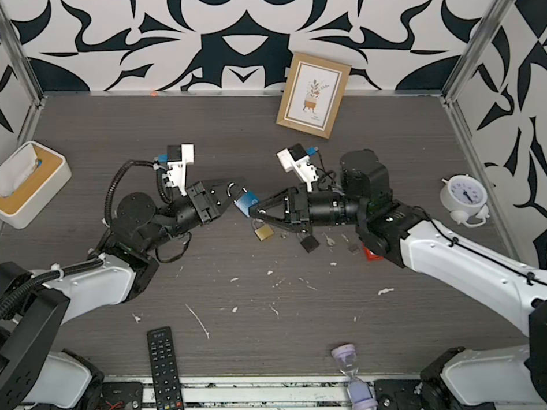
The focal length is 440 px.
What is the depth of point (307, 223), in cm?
68.4
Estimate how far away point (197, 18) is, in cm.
110.1
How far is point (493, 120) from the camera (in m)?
1.109
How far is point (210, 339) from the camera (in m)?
0.833
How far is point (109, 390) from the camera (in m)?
0.765
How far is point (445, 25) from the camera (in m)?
1.134
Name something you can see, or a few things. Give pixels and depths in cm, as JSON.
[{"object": "white alarm clock", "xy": [465, 197], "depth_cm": 100.1}, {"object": "black remote control", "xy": [169, 401], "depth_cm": 74.8}, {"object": "purple hourglass", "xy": [359, 388], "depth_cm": 75.6}, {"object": "wooden picture frame", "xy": [313, 92], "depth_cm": 111.7}]
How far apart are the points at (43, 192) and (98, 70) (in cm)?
40.8
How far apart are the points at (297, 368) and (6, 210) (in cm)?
67.0
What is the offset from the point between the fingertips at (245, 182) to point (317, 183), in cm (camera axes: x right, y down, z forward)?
12.3, 0.1, -1.4
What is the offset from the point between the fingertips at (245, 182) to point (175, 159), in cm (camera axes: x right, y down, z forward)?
-12.0, -4.1, -1.4
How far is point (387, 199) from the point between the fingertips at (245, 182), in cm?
23.2
